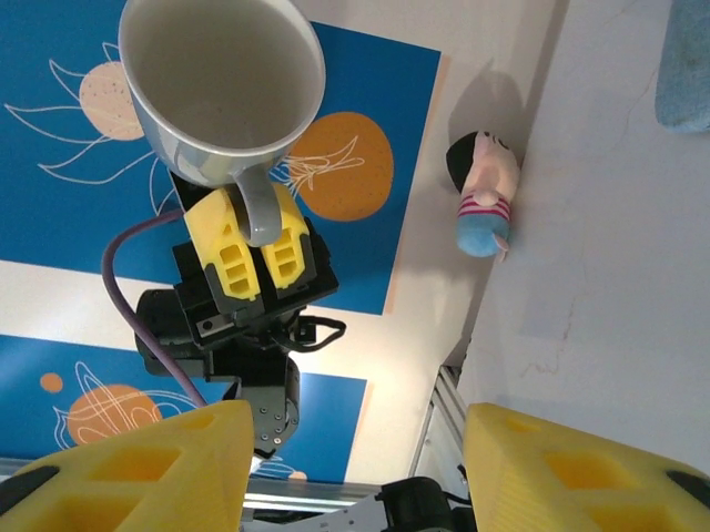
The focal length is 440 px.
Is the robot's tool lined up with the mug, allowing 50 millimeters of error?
no
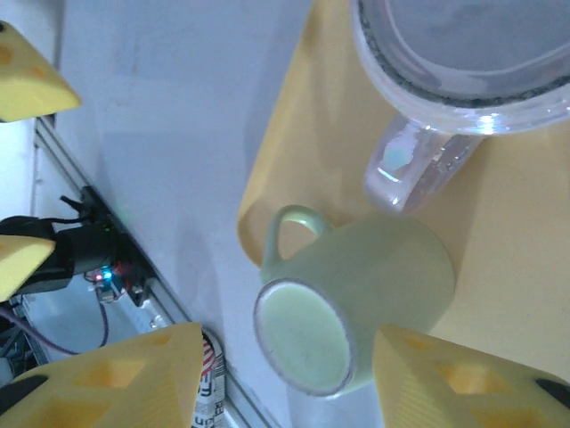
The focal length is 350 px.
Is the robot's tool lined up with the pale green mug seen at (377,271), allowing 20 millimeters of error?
no
